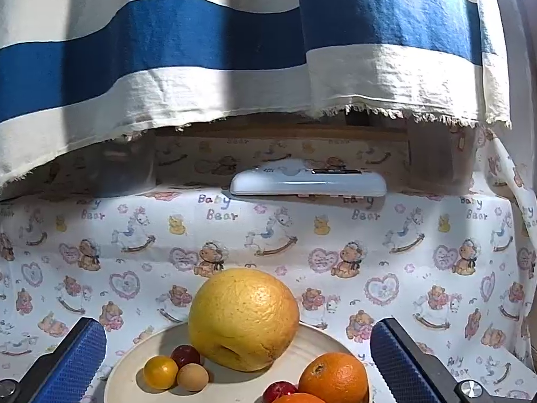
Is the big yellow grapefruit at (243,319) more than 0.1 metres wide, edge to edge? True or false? false
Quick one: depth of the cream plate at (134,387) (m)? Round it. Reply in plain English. Roughly 0.23 metres.
